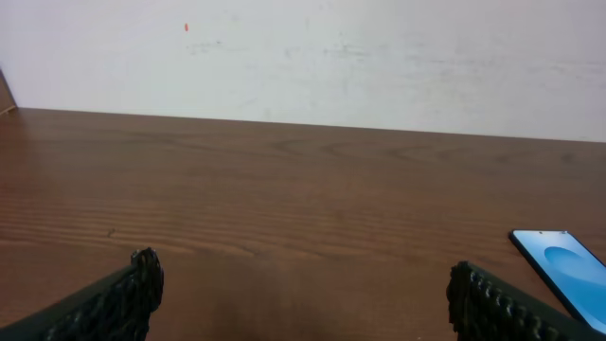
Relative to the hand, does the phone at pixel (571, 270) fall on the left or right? right
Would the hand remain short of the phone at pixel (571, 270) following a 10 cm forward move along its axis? yes
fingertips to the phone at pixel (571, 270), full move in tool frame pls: right: 27.8 cm / down: 16.1 cm / forward: 17.0 cm
